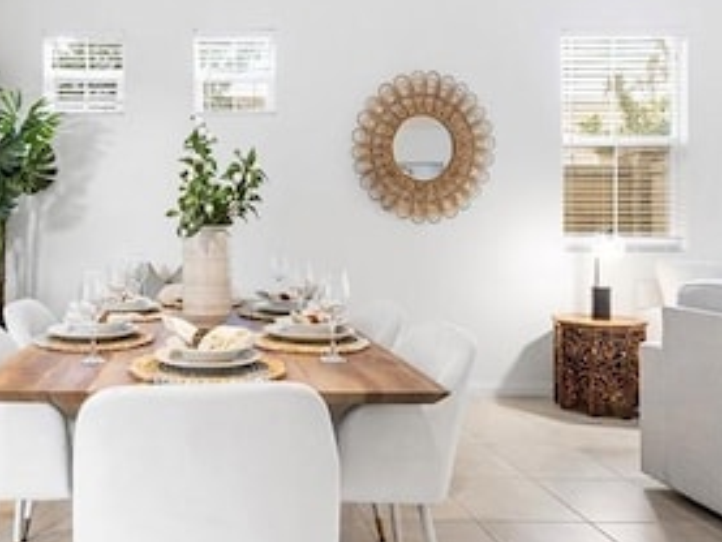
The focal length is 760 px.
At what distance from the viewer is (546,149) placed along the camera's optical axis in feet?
18.5

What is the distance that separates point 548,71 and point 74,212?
3.38 metres

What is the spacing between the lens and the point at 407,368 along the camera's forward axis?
197 centimetres

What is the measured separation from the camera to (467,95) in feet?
18.1

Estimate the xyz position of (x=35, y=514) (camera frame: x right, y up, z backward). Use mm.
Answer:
(-1330, -1005, -2922)

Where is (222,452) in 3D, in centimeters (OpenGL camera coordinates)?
(-23, -30, -124)

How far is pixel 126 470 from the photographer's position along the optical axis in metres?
1.22

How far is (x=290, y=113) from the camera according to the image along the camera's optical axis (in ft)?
17.2

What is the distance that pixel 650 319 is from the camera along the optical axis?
16.4ft

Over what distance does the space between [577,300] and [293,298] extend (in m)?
3.31

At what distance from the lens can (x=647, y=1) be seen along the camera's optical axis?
5.77 meters

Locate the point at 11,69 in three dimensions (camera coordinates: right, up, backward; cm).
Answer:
(-237, 138, -482)

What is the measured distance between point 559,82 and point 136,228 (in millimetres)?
3054

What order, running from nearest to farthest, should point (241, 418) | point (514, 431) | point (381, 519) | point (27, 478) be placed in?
point (241, 418) → point (27, 478) → point (381, 519) → point (514, 431)

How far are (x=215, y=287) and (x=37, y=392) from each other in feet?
4.45

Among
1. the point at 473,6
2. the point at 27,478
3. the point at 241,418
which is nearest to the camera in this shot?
the point at 241,418

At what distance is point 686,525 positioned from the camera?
3.30 metres

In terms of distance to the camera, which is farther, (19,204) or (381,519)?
(19,204)

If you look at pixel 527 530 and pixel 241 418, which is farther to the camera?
pixel 527 530

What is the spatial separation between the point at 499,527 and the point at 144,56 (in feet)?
12.0

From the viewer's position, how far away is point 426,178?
17.8 ft

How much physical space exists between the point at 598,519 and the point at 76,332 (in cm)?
223
